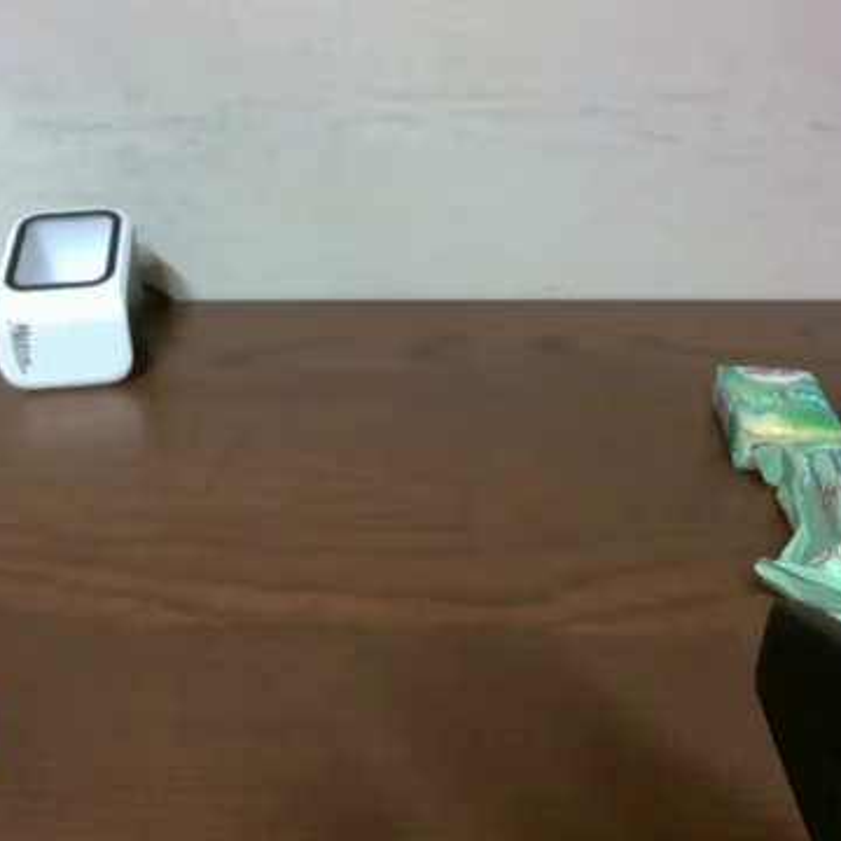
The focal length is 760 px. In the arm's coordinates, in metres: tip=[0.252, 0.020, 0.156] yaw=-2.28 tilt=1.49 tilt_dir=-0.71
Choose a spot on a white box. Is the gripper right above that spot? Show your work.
White box: at (64, 297)
Spot straight below the gripper: below the image
Error right in the image ≈ -0.182 m
Error up in the image ≈ 0.388 m
Image right, in the arm's axes = (cos(yaw), sin(yaw)) = (cos(-2.28), sin(-2.28)) = (-0.651, -0.759)
Image up, in the arm's axes = (-sin(yaw), cos(yaw)) = (0.759, -0.651)
Move = error right · image right + error up · image up = -0.182 · (-0.651, -0.759) + 0.388 · (0.759, -0.651) = (0.413, -0.114) m
New position = tip + move = (0.252, 0.020) + (0.413, -0.114) = (0.665, -0.094) m
Length of the move = √(0.413² + (-0.114)²) = 0.428 m
Lined up (within 0.02 m)? 0.428 ≥ 0.02, so no
